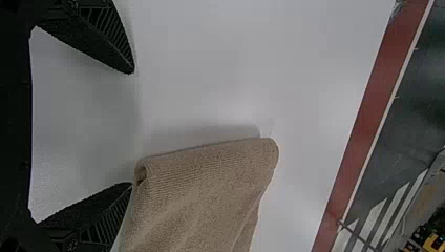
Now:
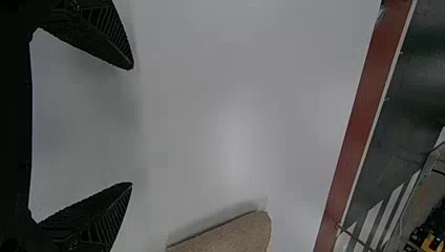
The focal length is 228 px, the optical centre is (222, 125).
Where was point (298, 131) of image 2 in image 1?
[298, 137]
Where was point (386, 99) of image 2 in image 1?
[397, 97]
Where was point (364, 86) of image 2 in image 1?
[374, 83]
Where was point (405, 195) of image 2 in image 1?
[410, 194]
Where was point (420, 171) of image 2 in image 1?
[427, 171]
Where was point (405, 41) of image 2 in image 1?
[421, 36]
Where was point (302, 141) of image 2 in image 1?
[302, 147]
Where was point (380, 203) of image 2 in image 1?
[384, 200]
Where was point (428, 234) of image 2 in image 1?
[431, 233]
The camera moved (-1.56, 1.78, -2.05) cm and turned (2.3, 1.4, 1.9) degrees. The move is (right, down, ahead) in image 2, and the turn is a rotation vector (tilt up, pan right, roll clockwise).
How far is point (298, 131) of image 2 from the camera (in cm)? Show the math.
Match in image 1: (298, 137)
Lens distortion: small
Without the rotation = (298, 137) rotated by (-2.3, -1.4, -1.9) degrees = (293, 144)
Shift in y = 144 − 131 = 13 px
Pixels from centre = 144 − 125 = 19 px
Depth = (focal length × move down − pixels from centre × move ahead) ÷ shift = (228 × 1.78 − 19 × (-2.05)) ÷ 13 = (405.84 − (-38.95)) ÷ 13 = 444.79 ÷ 13 = 34.2 cm
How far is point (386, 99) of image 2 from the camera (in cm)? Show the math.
Match in image 1: (397, 97)
Lens distortion: small
Without the rotation = (397, 97) rotated by (-2.3, -1.4, -1.9) degrees = (387, 101)
Shift in y = 101 − 99 = 2 px, too small to triangulate
Estimated depth ≈ 258.5 cm
